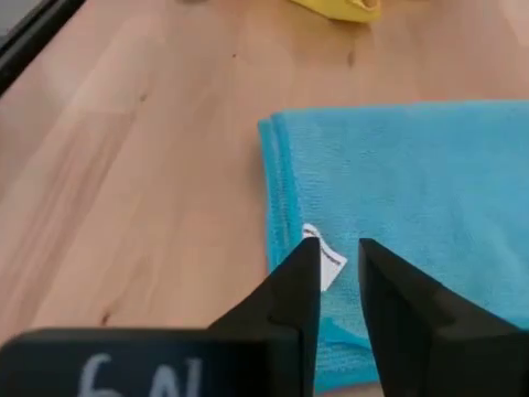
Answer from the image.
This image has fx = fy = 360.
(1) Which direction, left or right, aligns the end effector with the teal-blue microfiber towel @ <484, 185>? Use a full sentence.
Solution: Relative to the gripper, the teal-blue microfiber towel @ <484, 185> is on the right.
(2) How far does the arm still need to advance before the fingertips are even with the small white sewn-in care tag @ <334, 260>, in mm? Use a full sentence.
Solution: Only counting the approach direction, the small white sewn-in care tag @ <334, 260> is forward of the fingertip plane by 51 mm.
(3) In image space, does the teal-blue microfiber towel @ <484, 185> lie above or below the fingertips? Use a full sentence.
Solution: In the image, the teal-blue microfiber towel @ <484, 185> is above the fingertips.
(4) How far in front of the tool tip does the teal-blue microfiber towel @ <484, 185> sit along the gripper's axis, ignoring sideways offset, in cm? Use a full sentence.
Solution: Along where the gripper points, the separation between its tips and the teal-blue microfiber towel @ <484, 185> is 9.6 cm.
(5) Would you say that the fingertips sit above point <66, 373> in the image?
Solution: Yes.
